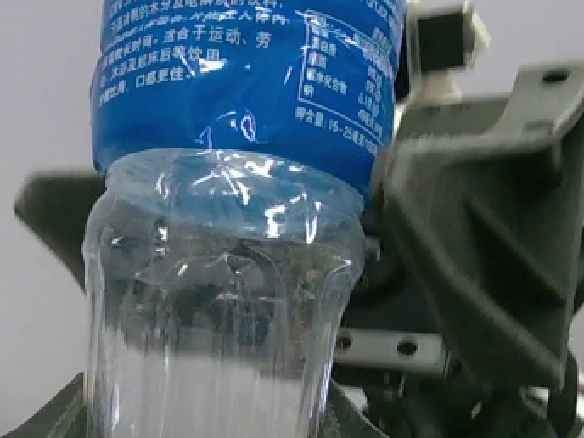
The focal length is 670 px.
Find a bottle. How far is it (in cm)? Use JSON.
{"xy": [241, 92], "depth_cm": 11.1}
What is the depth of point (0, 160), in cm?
73.3
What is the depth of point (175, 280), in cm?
11.2
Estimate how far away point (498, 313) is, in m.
0.142
